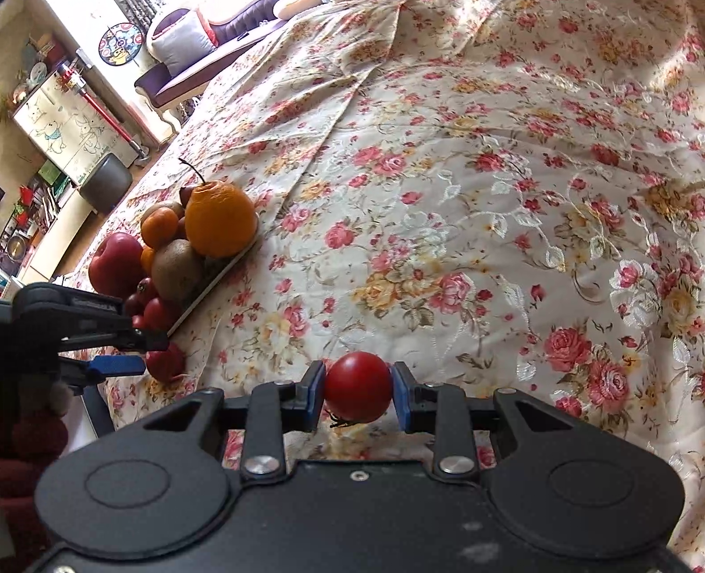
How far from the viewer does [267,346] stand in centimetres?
22.2

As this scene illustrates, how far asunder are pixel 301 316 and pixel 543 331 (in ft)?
0.497

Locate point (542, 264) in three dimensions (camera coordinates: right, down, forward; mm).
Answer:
(112, -13, 174)

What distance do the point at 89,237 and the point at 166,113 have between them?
1.062m

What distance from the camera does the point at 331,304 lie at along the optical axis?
21.6cm

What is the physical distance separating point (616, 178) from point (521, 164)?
0.259 feet

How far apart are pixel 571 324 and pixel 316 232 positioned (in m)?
0.190

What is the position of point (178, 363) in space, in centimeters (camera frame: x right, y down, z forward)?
(-14.8, 6.5, 25.0)

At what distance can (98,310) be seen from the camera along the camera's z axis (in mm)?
152

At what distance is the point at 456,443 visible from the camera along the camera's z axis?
6.3 cm

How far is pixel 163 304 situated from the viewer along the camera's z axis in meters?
0.271

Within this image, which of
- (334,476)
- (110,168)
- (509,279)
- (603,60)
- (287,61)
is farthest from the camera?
(110,168)

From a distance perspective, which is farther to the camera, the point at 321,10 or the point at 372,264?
the point at 321,10

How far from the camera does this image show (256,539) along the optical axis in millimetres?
38

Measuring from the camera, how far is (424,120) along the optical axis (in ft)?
0.910

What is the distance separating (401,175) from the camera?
0.811ft

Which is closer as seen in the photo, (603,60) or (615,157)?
(615,157)

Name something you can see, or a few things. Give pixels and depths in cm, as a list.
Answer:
- red tomato [359, 386]: 12.1 cm
